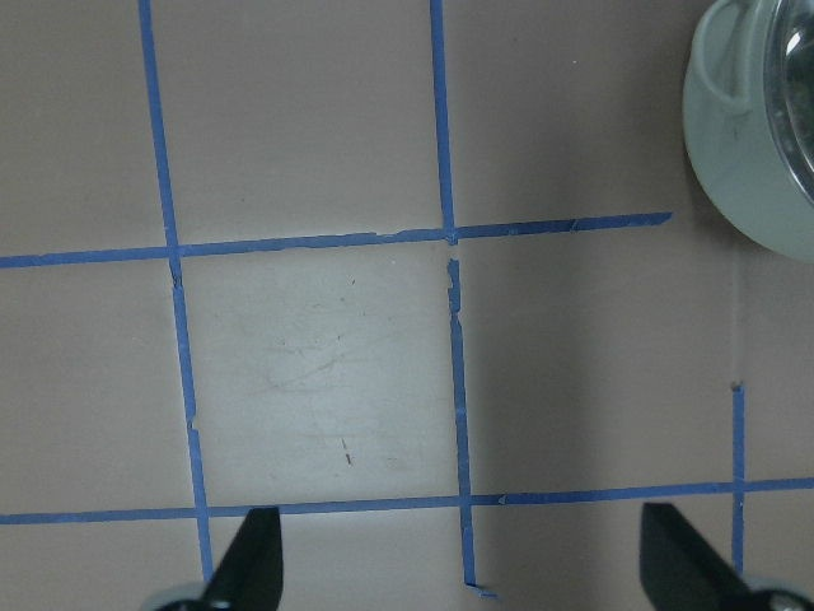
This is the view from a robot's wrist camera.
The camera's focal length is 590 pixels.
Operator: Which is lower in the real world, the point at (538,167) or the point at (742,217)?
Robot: It's the point at (538,167).
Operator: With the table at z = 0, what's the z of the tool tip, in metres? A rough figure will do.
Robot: I'd estimate 0.35 metres.
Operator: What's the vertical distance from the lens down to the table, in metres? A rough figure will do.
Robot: It's 0.50 metres up.
